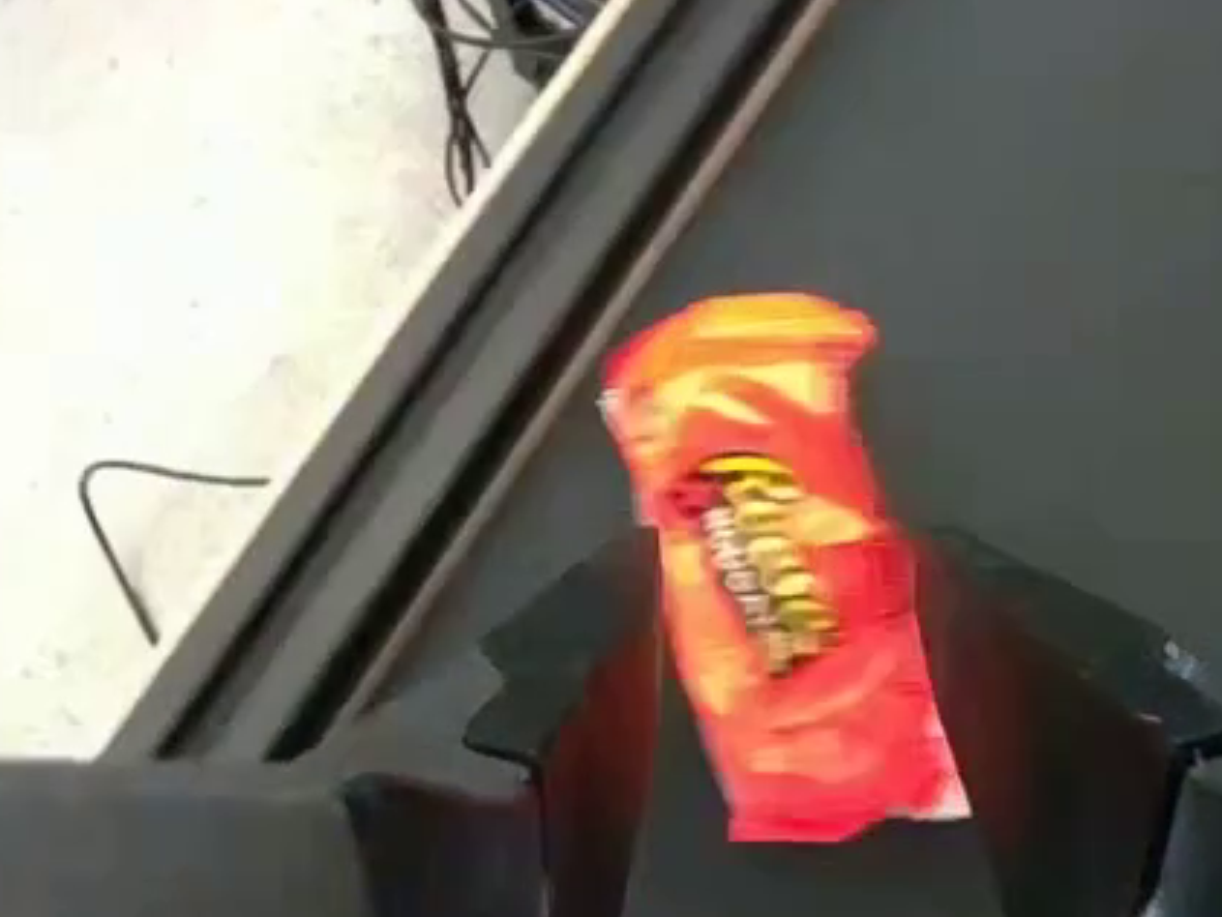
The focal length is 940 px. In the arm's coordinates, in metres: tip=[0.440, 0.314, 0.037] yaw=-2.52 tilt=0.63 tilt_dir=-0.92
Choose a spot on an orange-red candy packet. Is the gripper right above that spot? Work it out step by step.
Orange-red candy packet: pixel (770, 558)
Spot straight below the gripper: (788, 592)
Gap right in the picture: about -0.002 m
Gap up in the picture: about 0.004 m
Picture right, in the arm's axes = (cos(yaw), sin(yaw)) = (cos(-2.52), sin(-2.52)) = (-0.813, -0.582)
Picture up, in the arm's axes = (-sin(yaw), cos(yaw)) = (0.582, -0.813)
Move = gap right * picture right + gap up * picture up = -0.002 * (-0.813, -0.582) + 0.004 * (0.582, -0.813) = (0.004, -0.002) m
New position = tip + move = (0.440, 0.314) + (0.004, -0.002) = (0.444, 0.312) m
Distance to move = sqrt(0.004^2 + (-0.002)^2) = 0.004 m
Lined up (within 0.02 m)? 0.004 < 0.02, so yes
